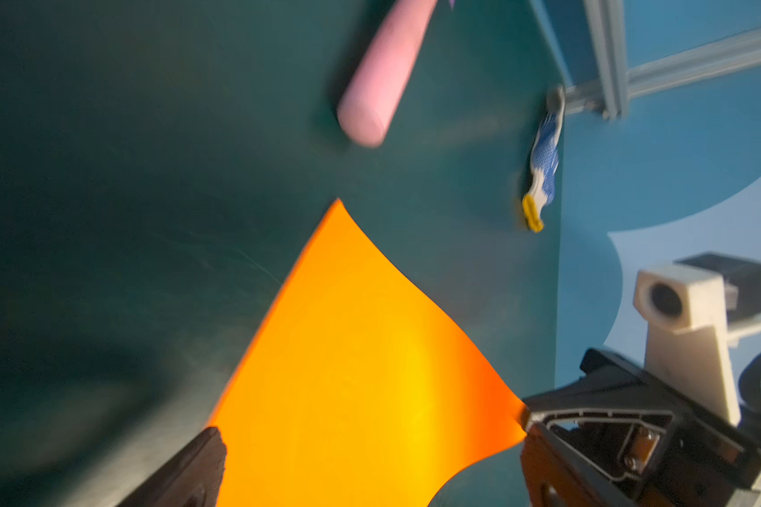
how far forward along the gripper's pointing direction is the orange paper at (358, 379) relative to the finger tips Approx. 6.3cm
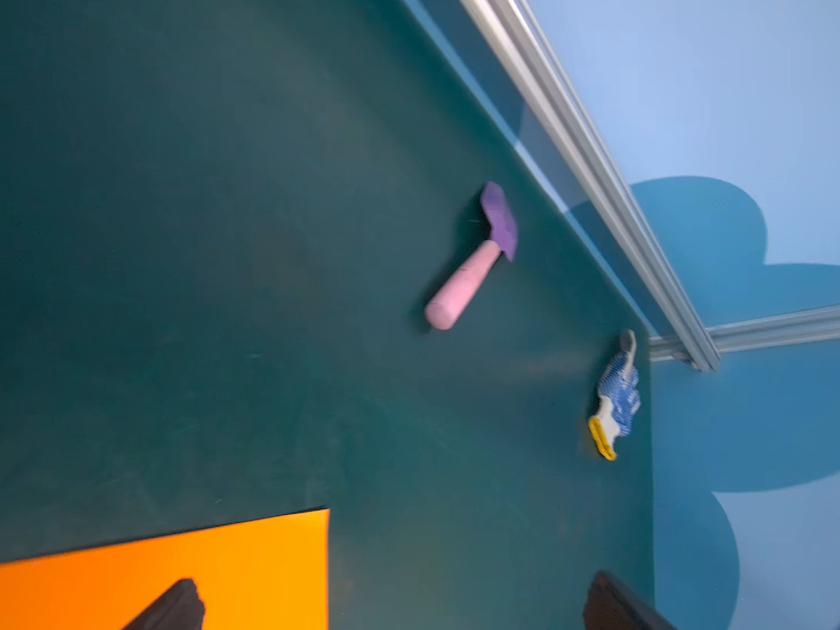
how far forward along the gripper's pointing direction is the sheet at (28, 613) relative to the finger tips Approx. 3.4cm
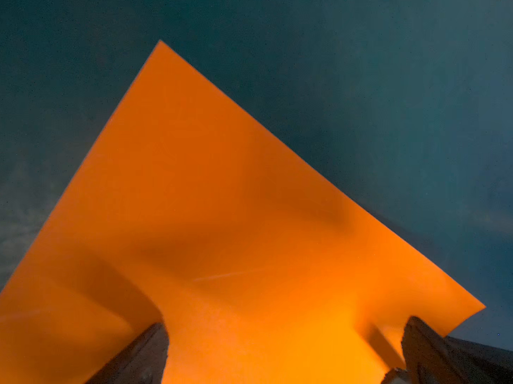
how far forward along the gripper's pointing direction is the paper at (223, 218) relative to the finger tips Approx. 1.9cm
